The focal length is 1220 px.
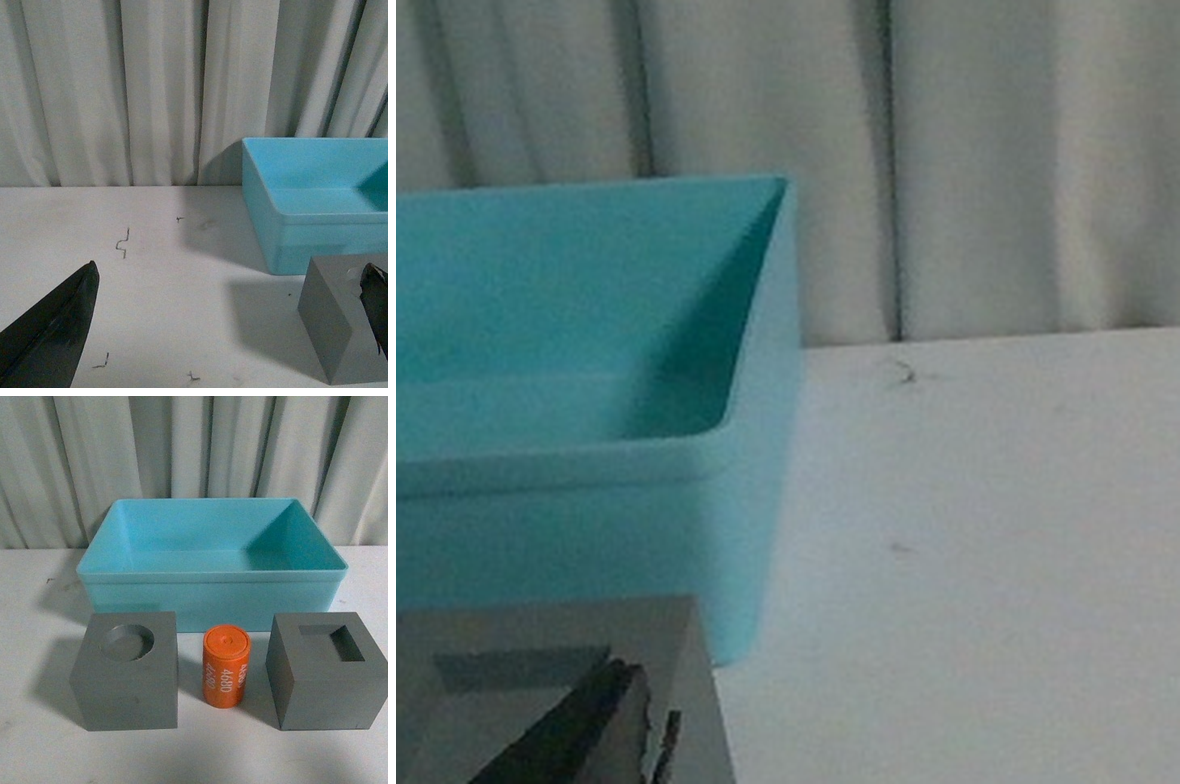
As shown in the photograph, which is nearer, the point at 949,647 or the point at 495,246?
the point at 949,647

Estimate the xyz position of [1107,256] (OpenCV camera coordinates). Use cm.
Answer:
(16.7, -7.2, 62.1)

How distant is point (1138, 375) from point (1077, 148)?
0.117 meters

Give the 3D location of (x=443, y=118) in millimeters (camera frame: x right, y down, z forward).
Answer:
(-162, -132, 619)

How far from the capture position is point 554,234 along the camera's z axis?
0.615 m

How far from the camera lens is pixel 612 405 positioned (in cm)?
62.0

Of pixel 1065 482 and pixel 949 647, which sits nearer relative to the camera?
pixel 949 647

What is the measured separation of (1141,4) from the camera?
1.788 ft

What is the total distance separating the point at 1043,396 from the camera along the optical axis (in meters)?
0.588

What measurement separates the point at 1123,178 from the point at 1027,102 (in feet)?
0.245

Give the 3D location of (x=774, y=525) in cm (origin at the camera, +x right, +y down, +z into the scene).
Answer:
(-0.4, 5.4, 50.0)

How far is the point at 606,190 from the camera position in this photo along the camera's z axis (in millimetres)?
602

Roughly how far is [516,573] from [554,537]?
23 mm

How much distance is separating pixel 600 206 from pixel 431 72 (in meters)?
0.099

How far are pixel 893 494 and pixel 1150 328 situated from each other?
196 mm

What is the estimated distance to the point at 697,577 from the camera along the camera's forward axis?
1.402 feet

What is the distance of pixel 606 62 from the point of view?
583 mm

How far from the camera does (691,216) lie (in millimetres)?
603

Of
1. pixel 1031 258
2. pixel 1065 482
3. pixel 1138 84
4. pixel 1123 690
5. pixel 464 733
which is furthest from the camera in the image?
pixel 1031 258

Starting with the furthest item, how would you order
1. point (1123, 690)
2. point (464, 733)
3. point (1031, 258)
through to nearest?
point (1031, 258)
point (1123, 690)
point (464, 733)

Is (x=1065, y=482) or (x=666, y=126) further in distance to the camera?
(x=666, y=126)

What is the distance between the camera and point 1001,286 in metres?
0.626

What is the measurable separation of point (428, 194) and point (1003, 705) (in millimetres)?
372
